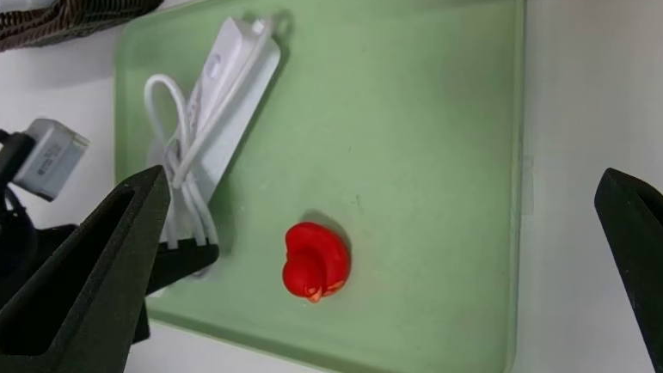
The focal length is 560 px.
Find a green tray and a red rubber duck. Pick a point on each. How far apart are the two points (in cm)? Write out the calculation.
Green tray: pixel (379, 153), depth ≈ 34.9 cm
Red rubber duck: pixel (317, 256), depth ≈ 35.1 cm
Difference across the image ≈ 7.5 cm
Depth difference = 35.1 - 34.9 = 0.2 cm
Total distance = √(difference across the image² + depth difference²) = √(7.5² + 0.2²) = 7.5 cm
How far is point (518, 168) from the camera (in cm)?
29.3
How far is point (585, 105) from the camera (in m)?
0.275
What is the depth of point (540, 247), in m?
0.290
